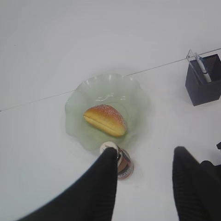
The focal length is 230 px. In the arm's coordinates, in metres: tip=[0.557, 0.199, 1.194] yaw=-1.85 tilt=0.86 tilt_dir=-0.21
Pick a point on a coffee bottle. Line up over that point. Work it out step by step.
Coffee bottle: pixel (124, 166)
Spot straight below the gripper: (157, 210)
Error right in the picture ~ -0.063 m
Error up in the picture ~ 0.074 m
Picture right, in the arm's axes = (cos(yaw), sin(yaw)) = (cos(-1.85), sin(-1.85)) = (-0.276, -0.961)
Picture up, in the arm's axes = (-sin(yaw), cos(yaw)) = (0.961, -0.276)
Move = error right * picture right + error up * picture up = -0.063 * (-0.276, -0.961) + 0.074 * (0.961, -0.276) = (0.089, 0.040) m
Goal = tip + move = (0.557, 0.199) + (0.089, 0.040) = (0.646, 0.239) m
Length of the move = sqrt(0.089**2 + 0.040**2) = 0.098 m
Lined up before moving (within 0.02 m)? 0.098 >= 0.02, so no
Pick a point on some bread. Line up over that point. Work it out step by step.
Bread: pixel (105, 120)
Spot straight below the gripper: (157, 210)
Error right in the picture ~ -0.119 m
Error up in the picture ~ 0.190 m
Picture right, in the arm's axes = (cos(yaw), sin(yaw)) = (cos(-1.85), sin(-1.85)) = (-0.276, -0.961)
Picture up, in the arm's axes = (-sin(yaw), cos(yaw)) = (0.961, -0.276)
Move = error right * picture right + error up * picture up = -0.119 * (-0.276, -0.961) + 0.190 * (0.961, -0.276) = (0.215, 0.062) m
Goal = tip + move = (0.557, 0.199) + (0.215, 0.062) = (0.772, 0.261) m
Length of the move = sqrt(0.215**2 + 0.062**2) = 0.224 m
Lined up before moving (within 0.02 m)? 0.224 >= 0.02, so no
